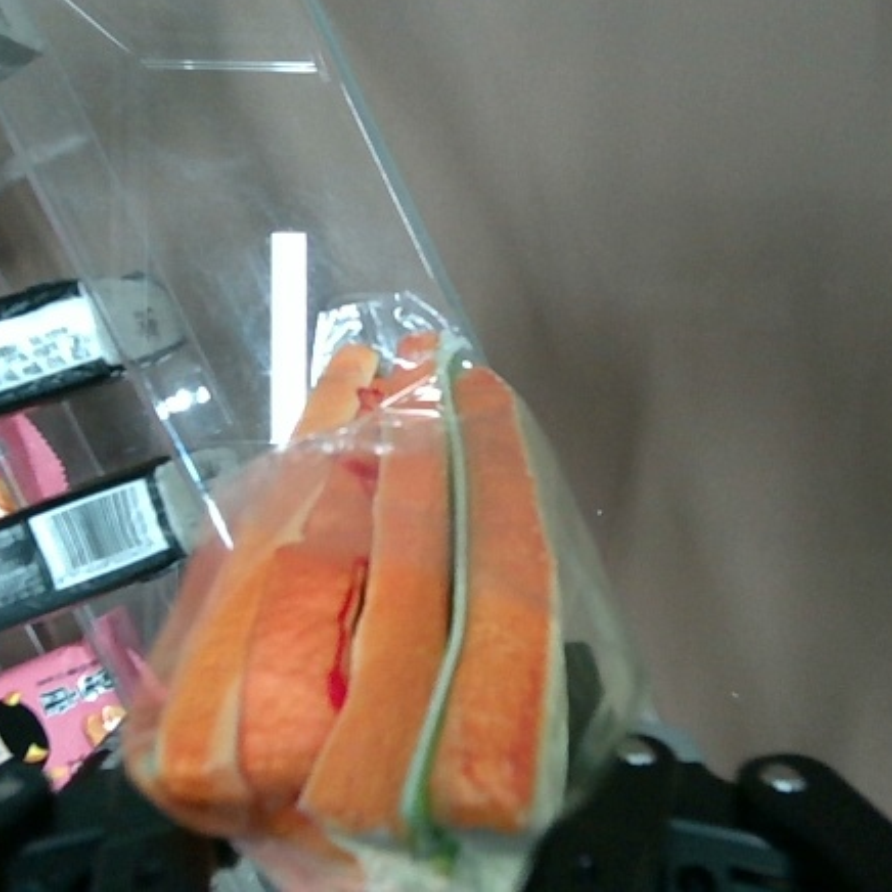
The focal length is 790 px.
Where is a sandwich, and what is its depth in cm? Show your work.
Location: (383, 604)
Opposite edges: (172, 611), (559, 611)
Size in the image = 559 − 172 = 387 px
Physical size ≈ 5.6 cm
Distance from the camera = focal length × physical size / size in the image = 790 × 5.6 / 387 = 11.4 cm
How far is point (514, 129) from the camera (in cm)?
32.3
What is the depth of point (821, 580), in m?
0.339
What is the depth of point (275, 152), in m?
0.325
